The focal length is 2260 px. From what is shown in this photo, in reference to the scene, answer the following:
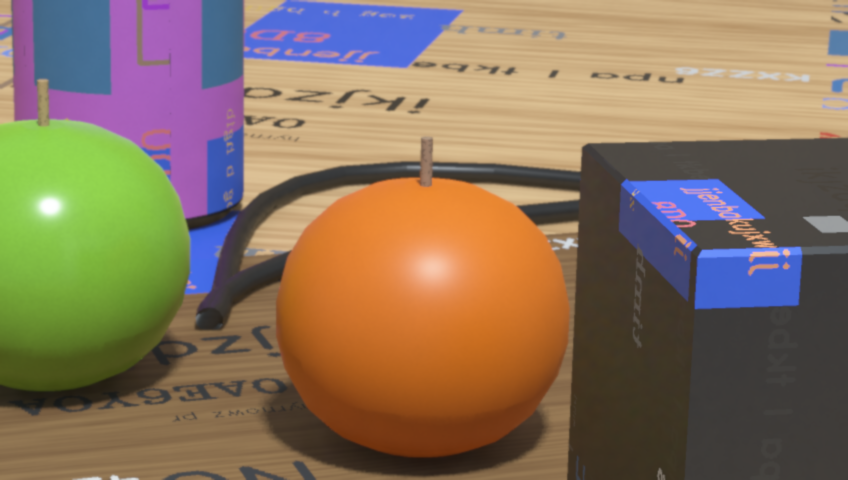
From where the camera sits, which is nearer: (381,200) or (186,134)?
(381,200)

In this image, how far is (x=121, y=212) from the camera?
489mm

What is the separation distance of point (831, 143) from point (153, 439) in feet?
0.615

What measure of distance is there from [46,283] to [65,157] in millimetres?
29

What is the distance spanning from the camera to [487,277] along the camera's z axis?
453 mm

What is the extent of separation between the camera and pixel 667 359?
1.017ft

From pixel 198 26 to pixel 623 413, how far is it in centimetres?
31.7

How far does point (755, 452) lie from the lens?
0.305 metres

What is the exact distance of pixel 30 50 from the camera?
629 millimetres

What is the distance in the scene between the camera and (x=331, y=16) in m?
0.969

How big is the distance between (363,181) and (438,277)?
0.248 metres

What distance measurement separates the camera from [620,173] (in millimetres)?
334

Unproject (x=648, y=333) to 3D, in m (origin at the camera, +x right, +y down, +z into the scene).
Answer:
(0.032, 0.013, 0.319)

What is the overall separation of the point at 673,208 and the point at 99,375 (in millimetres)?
218

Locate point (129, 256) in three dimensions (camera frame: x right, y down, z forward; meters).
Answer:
(-0.064, 0.004, 0.489)

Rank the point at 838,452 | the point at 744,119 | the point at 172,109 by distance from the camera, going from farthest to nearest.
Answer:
the point at 744,119 > the point at 172,109 > the point at 838,452

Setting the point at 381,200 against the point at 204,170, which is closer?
the point at 381,200

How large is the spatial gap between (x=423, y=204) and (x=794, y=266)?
0.561ft

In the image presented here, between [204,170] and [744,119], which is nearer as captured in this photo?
[204,170]

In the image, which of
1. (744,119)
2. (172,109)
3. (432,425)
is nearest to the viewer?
(432,425)

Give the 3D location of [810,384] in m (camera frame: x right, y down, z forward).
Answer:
(0.052, 0.019, 0.303)

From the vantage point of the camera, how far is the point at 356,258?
45.4 cm

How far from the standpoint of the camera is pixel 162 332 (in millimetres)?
509
